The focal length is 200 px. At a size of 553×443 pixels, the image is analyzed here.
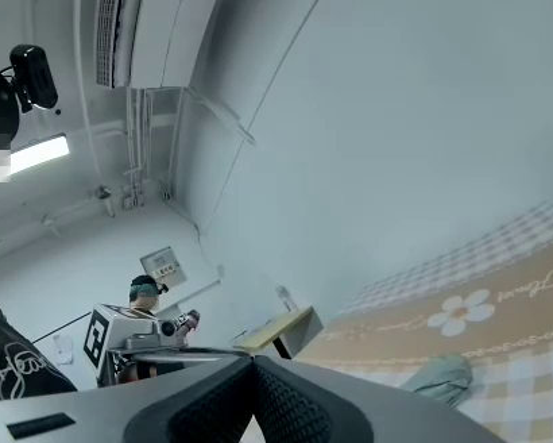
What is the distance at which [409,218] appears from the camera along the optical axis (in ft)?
3.086

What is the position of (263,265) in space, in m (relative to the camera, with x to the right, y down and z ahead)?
(-0.123, 0.427, 1.957)

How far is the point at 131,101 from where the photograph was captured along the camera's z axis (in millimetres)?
1601

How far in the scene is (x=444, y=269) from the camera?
66.4cm

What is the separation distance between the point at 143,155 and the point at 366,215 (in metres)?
2.477

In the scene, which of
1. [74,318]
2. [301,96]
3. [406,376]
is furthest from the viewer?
[74,318]

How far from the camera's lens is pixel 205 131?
198.0 centimetres

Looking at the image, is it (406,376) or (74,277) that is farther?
(74,277)

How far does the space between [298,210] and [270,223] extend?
0.345 metres

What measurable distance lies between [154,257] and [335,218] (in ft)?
7.817

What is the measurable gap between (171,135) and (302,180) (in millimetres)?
1956

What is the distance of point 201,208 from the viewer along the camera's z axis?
2.547 m

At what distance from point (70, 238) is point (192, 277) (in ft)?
5.982

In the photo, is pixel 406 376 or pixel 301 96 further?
pixel 301 96

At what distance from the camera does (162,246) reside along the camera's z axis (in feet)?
8.456

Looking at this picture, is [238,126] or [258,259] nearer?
[238,126]

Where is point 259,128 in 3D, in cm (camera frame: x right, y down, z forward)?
(-11.6, -69.7, 150.1)

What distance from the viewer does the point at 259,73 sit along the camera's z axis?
4.349 ft

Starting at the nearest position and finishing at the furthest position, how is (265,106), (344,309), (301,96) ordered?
(344,309), (301,96), (265,106)

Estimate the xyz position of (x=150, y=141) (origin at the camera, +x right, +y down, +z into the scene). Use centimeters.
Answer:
(-143.4, -98.9, 209.8)

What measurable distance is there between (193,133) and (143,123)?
0.552m

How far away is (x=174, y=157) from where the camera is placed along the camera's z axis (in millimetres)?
2438

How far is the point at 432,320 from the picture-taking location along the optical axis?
1.454ft
